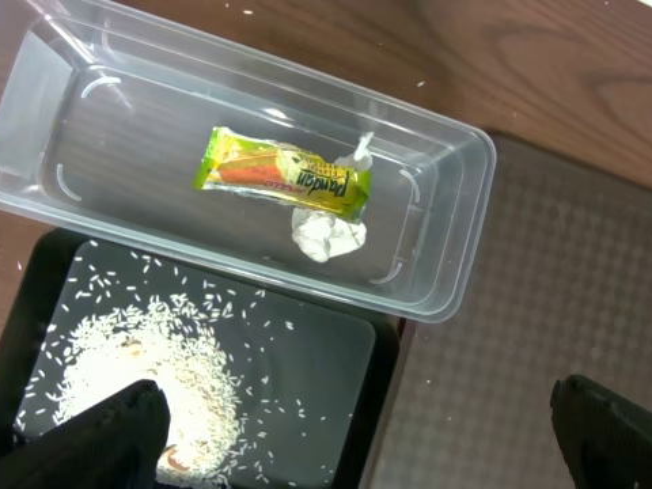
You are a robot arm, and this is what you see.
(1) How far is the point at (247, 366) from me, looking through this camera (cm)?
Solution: 36.5 centimetres
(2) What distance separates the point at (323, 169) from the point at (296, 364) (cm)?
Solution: 16.2 centimetres
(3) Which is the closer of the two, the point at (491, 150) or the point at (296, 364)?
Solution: the point at (491, 150)
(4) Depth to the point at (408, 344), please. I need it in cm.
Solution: 37.8 centimetres
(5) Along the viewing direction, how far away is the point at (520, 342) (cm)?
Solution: 39.0 centimetres
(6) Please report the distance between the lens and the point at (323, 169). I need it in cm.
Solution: 33.3 centimetres
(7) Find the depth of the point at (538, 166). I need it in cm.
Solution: 40.1 centimetres
